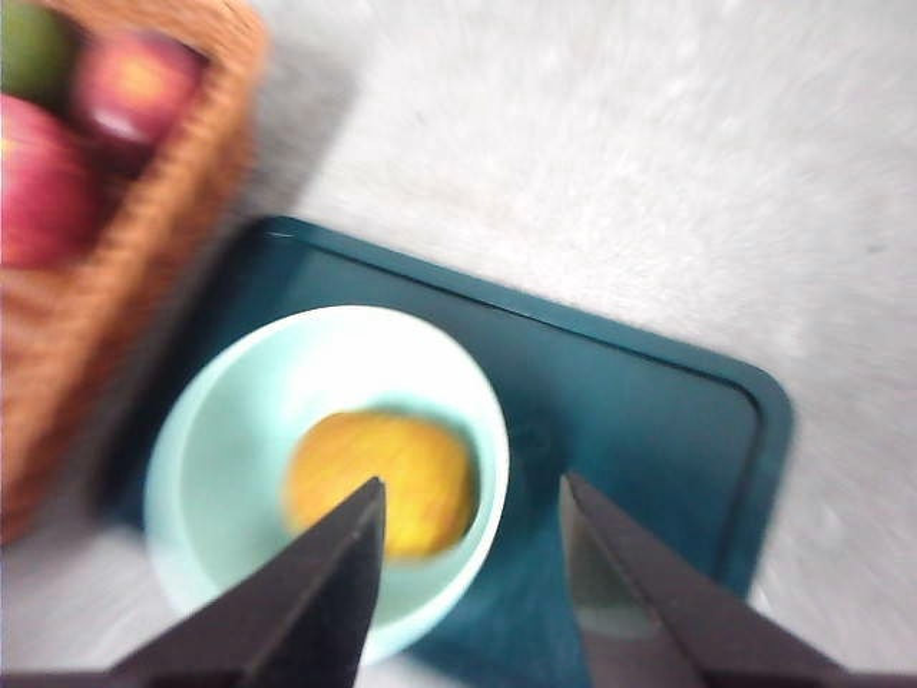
The teal bowl at column 313, row 364, left of the hand or right of it?
Answer: I'm going with left.
The fruit at column 52, row 192, left of the hand or right of it?
Answer: I'm going with left.
The brown wicker basket at column 72, row 318, left of the hand or right of it?
Answer: I'm going with left.
What distance along the pointing axis separates the jaws from the teal bowl at column 313, row 364?
Answer: 0.140 m more.
Is the gripper going to be short of the fruit at column 52, row 192 even after moving 0.3 m in the direction it points?
Answer: No.
Depth to the brown wicker basket at column 72, row 318, please.
Answer: Looks like 0.255 m.
